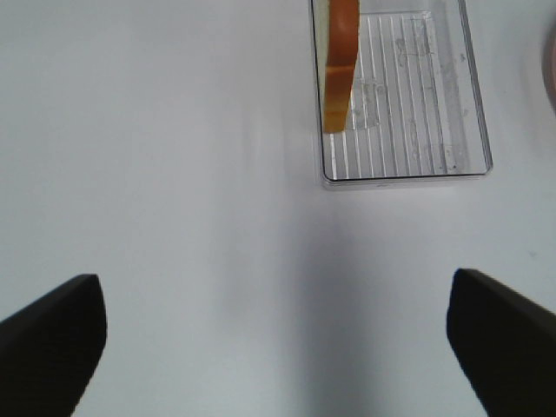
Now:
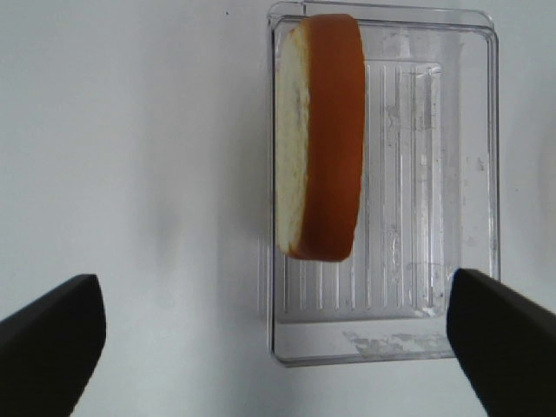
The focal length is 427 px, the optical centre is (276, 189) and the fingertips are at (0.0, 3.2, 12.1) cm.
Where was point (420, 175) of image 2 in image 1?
[426, 84]
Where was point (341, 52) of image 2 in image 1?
out of view
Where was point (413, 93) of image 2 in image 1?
[414, 31]
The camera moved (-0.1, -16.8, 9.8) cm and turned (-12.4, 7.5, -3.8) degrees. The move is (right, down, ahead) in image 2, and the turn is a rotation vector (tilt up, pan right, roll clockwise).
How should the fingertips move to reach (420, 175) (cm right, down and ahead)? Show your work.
Same point in image 1: (426, 84)
Lens distortion: small
Corrected for the turn = (426, 84) rotated by (12.4, -7.5, 3.8) degrees = (384, -6)
Parallax in y = -6 - 175 = -181 px
Pixels from centre = -6 - 189 = -195 px
Depth = (focal length · move down - pixels from centre · move ahead) / parallax = (427 · (-16.8) - (-195) · 9.8) / (-181) = (-7173.6 - (-1911)) / (-181) = -5262.6 / (-181) = 29.1 cm
Right of the camera = (x - centre x) · depth / focal length = (420 - 276) · 29.1 / 427 = 9.8 cm
Down from the camera = (y - centre y) · depth / focal length = (175 - 189) · 29.1 / 427 = -1.0 cm
Offset = (right, down, depth) - fingertips = (9.8, -1.0, 29.1) - (0.0, 3.2, 12.1) = (9.8, -4.2, 17.0) cm
Is that point where the fingertips would close? no
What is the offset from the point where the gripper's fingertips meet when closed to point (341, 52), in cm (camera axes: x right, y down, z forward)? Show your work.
Same point in image 1: out of view, so can't triangulate
Depth ≈ 15.0 cm
Right of the camera = (x - centre x) · depth / focal length = (341 - 276) · 15.0 / 427 = 2.3 cm
Down from the camera = (y - centre y) · depth / focal length = (52 - 189) · 15.0 / 427 = -4.8 cm
Offset = (right, down, depth) - fingertips = (2.3, -4.8, 15.0) - (0.0, 3.2, 12.1) = (2.3, -8.0, 2.9) cm
Is that point where the fingertips would close? no
